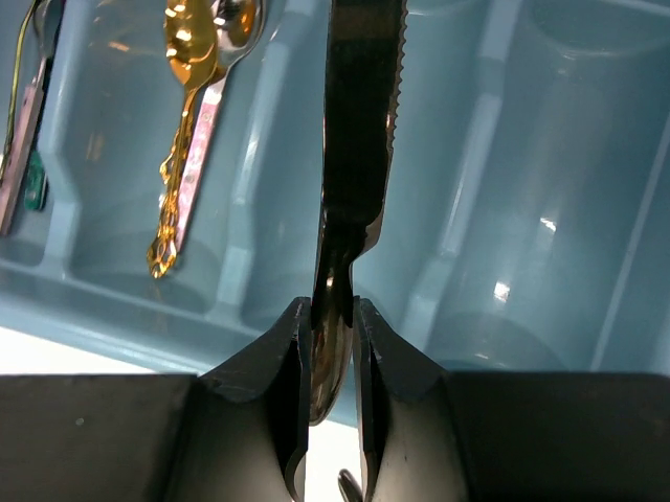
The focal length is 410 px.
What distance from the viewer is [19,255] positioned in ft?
0.961

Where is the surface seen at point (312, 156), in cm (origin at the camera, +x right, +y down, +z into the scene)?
(-1.3, -6.5, 28.9)

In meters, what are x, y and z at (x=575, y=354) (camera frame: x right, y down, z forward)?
(0.159, 0.068, 0.266)

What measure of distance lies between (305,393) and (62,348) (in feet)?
1.017

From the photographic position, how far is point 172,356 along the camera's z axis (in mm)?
229

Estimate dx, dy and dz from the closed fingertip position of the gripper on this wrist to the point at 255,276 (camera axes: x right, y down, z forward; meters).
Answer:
(-0.049, -0.003, 0.121)

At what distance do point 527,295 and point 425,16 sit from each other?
203 mm

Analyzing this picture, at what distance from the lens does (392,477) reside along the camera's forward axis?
0.063 m

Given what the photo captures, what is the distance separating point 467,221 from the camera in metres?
0.229

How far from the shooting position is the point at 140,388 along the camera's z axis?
0.034 m

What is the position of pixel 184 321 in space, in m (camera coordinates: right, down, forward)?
(-0.092, 0.045, 0.257)

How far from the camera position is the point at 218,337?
0.249 meters

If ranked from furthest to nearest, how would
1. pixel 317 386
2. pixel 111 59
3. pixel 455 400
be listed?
1. pixel 111 59
2. pixel 317 386
3. pixel 455 400

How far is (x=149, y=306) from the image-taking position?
0.869ft

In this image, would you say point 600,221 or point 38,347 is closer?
point 600,221

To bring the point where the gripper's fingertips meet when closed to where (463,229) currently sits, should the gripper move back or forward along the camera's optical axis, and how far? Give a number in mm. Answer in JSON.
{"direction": "forward", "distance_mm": 80}

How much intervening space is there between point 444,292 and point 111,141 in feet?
0.788

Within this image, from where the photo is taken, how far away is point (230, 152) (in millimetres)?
298

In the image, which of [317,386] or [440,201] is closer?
[317,386]

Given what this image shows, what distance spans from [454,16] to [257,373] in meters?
0.274

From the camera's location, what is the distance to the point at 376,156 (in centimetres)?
11.4

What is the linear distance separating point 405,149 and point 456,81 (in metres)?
0.053

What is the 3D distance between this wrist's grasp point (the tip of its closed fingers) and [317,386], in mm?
29

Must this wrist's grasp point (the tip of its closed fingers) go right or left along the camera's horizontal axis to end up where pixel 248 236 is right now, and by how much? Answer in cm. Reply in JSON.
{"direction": "left", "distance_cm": 5.0}

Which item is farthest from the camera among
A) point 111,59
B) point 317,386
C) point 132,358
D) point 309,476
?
point 309,476

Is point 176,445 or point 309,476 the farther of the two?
point 309,476

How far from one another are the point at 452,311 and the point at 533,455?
0.910ft
